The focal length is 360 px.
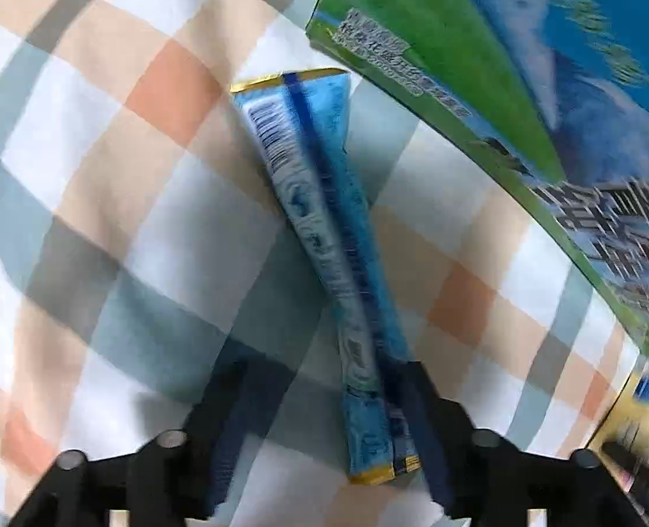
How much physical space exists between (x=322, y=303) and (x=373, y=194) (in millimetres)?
43

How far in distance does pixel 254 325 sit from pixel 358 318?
0.034m

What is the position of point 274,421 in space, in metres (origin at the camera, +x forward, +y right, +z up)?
(0.119, -0.018, -0.057)

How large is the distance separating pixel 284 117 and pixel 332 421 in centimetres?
10.9

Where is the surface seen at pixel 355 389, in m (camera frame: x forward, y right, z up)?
(0.121, 0.011, -0.044)

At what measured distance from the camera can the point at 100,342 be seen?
9.9cm

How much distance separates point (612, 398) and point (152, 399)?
28.2cm

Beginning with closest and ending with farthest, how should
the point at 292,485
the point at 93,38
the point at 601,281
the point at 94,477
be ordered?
the point at 94,477 → the point at 93,38 → the point at 292,485 → the point at 601,281

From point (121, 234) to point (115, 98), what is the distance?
47 millimetres

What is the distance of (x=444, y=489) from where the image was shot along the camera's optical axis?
0.066 meters

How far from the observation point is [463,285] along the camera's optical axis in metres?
0.137

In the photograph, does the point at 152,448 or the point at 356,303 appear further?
the point at 356,303

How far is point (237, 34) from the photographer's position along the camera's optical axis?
0.353 feet

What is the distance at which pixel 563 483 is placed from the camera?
0.060 metres

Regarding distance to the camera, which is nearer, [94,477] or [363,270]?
[94,477]

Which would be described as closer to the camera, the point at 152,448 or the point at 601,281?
the point at 152,448

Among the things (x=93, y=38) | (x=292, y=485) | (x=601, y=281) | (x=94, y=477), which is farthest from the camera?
(x=601, y=281)

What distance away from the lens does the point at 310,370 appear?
0.399ft

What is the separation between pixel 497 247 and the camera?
141mm

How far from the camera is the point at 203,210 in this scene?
0.355 feet

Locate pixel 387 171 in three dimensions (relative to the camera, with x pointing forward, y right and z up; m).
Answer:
(0.127, 0.023, 0.033)

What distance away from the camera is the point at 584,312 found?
0.529 feet

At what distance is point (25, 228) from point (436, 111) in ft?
0.498
